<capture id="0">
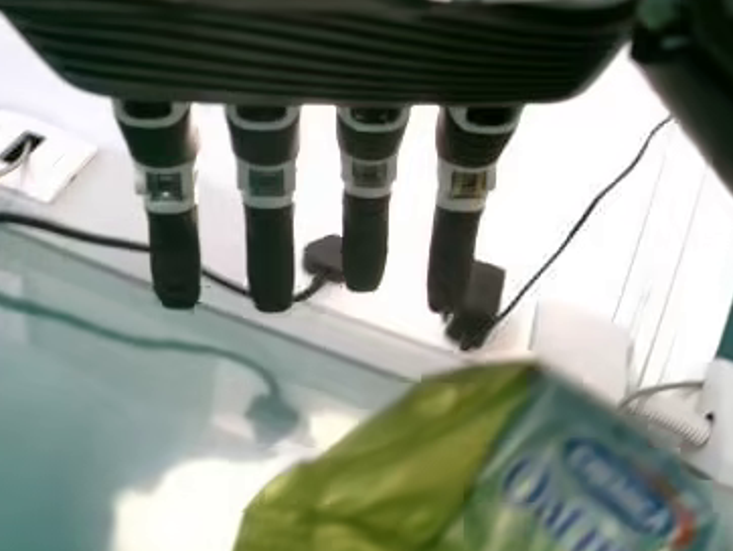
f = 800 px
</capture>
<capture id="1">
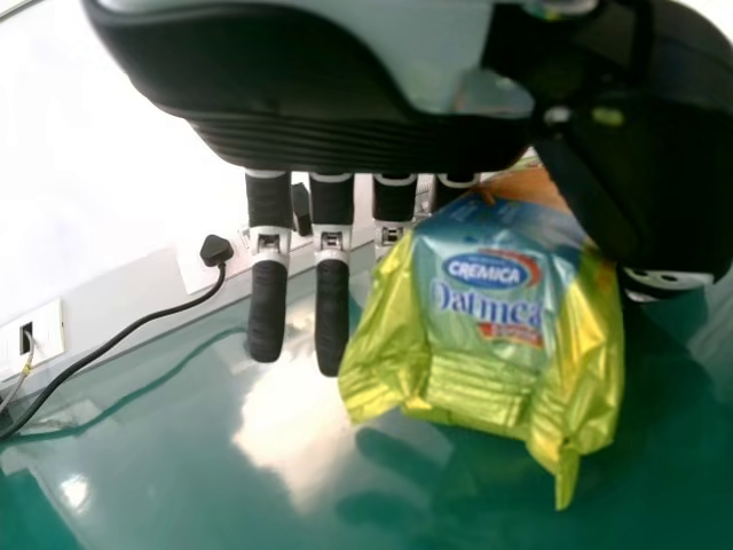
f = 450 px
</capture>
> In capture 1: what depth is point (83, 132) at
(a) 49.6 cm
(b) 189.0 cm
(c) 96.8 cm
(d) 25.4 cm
(a)
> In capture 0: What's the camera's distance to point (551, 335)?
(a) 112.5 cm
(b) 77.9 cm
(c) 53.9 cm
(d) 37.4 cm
(c)
